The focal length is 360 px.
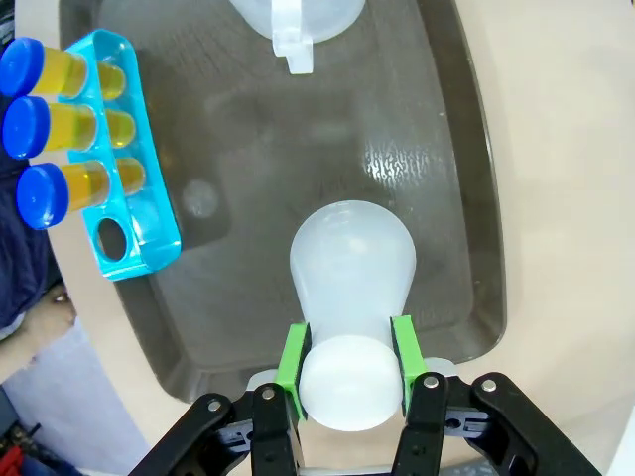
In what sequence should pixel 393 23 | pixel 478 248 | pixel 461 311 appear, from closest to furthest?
pixel 393 23, pixel 478 248, pixel 461 311

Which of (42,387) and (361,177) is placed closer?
(361,177)

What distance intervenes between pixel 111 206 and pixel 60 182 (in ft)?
0.168

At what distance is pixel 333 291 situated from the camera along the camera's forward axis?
0.526 feet

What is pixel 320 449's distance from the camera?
1.064 ft

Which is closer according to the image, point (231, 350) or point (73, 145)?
point (73, 145)

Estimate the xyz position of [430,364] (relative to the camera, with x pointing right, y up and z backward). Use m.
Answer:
(0.039, -0.043, -0.119)

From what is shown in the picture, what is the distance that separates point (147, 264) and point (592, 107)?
36.0 centimetres

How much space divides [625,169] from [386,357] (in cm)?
29.5

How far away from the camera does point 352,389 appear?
0.374 feet

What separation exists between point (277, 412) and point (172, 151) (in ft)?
0.699

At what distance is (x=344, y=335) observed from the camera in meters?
0.122

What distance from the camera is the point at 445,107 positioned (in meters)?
0.227

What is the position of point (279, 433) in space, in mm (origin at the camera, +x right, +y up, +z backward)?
(-11, -51, -86)

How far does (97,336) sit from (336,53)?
12.92 inches

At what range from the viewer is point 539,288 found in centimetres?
26.6

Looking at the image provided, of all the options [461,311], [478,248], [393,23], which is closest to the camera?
[393,23]

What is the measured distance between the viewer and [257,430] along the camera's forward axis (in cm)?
8.8

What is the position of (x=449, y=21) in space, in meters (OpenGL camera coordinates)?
(0.084, 0.145, -0.193)

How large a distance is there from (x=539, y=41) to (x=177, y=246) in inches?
12.58

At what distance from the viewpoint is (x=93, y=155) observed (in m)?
0.190

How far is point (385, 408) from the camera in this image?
0.115 m

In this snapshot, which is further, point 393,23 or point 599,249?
point 599,249
